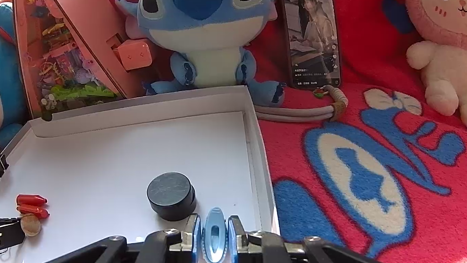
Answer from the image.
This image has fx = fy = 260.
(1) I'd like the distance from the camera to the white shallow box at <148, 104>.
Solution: Maybe 273 millimetres.
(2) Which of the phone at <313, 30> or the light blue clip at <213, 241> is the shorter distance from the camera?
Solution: That would be the light blue clip.
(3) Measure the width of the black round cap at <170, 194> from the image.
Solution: Roughly 33 millimetres.
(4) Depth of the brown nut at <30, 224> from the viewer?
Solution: Maybe 176 millimetres.
